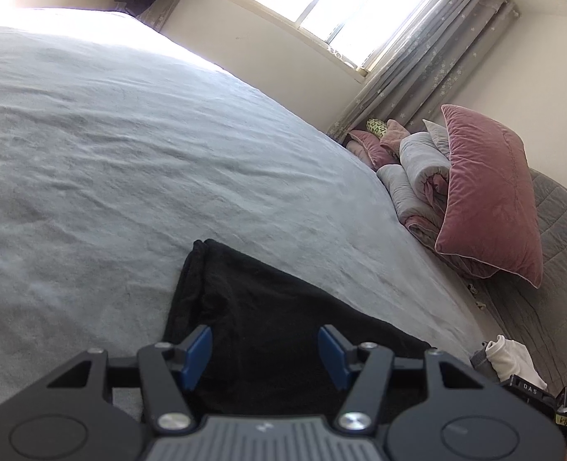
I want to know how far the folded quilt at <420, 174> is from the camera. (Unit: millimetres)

970mm

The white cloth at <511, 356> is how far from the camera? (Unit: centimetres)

44.1cm

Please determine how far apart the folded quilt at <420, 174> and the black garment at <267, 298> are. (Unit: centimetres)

89.6cm

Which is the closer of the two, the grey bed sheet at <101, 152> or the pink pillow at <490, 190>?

the grey bed sheet

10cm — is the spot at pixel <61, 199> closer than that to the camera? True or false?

false

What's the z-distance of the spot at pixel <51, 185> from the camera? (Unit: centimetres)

20.0cm

